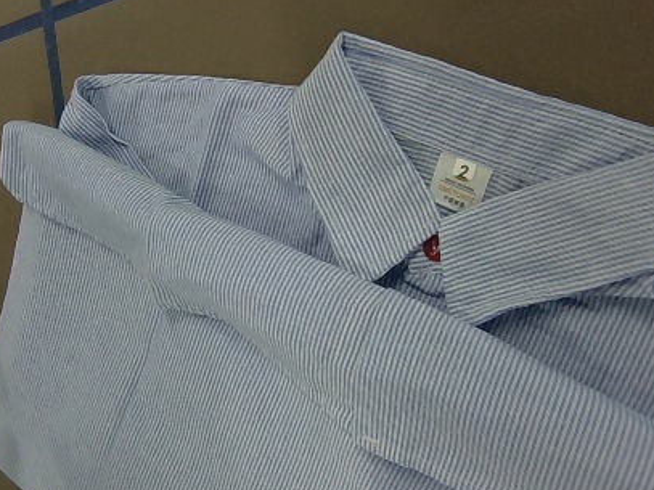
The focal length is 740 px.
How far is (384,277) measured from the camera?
366mm

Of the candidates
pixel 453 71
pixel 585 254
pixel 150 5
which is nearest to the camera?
pixel 585 254

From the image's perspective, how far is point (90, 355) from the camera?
0.458 meters

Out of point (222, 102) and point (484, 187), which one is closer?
point (484, 187)

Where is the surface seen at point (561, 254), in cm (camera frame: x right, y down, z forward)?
(9.8, 0.4, 32.1)

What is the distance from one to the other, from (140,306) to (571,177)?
251 millimetres

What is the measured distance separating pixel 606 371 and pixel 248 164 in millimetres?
201

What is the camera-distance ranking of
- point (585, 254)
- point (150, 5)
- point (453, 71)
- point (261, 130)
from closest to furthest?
point (585, 254)
point (453, 71)
point (261, 130)
point (150, 5)

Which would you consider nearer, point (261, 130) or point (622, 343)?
point (622, 343)

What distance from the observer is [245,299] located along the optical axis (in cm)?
36.4

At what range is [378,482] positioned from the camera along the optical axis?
371mm

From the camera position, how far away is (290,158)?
1.241 ft

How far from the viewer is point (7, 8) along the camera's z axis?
48.3cm

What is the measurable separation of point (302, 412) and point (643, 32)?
0.779ft

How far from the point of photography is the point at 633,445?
293 millimetres

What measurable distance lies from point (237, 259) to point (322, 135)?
0.242ft

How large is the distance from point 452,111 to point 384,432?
0.496 ft

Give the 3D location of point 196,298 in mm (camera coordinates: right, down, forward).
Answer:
(-69, 28, 390)

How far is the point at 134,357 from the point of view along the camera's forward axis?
441 millimetres

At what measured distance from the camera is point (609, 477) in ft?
0.967

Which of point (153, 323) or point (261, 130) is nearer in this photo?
point (261, 130)

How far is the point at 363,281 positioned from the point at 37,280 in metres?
0.243

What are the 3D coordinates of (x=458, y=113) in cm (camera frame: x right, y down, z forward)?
(5.9, -6.0, 34.2)
